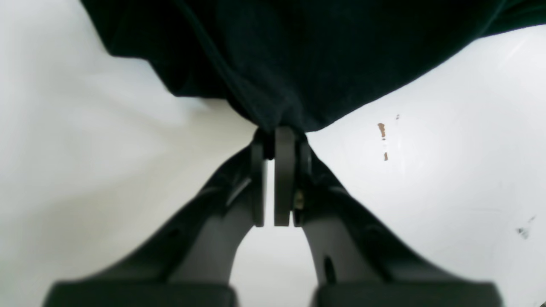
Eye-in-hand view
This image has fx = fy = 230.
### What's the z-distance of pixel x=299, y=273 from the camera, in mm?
Depth: 153 millimeters.

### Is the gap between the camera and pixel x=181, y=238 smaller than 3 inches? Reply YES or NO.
YES.

